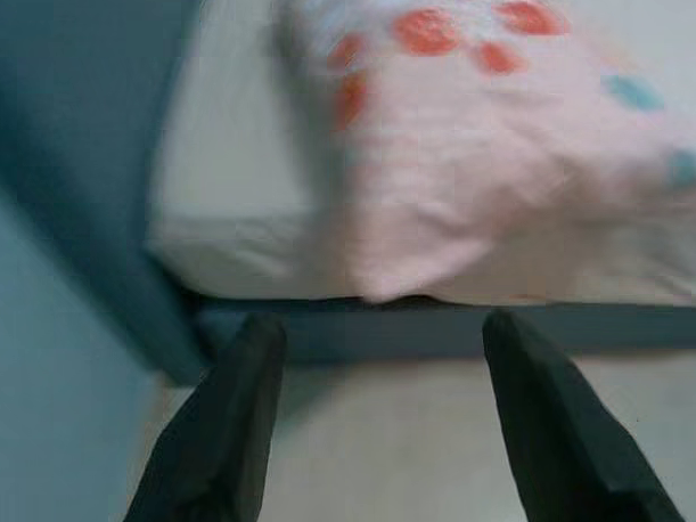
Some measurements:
Prompt: Camera-to-spot at (629, 119) range, in inches? Round it.
Response: 17 inches.

Prompt: Which is the far one, the spot at (516, 21) or the spot at (320, 17)?
Response: The spot at (320, 17).

Prompt: How far away from the viewer does the spot at (506, 391) sit, in inches? Round it.
Response: 4 inches.

Prompt: Out of the spot at (17, 251) and the spot at (338, 419), which is closer in?
Response: The spot at (17, 251).

Prompt: Judging from the image, how far is the spot at (338, 419) from the spot at (17, 251), in inches? Round it.
Response: 22 inches.

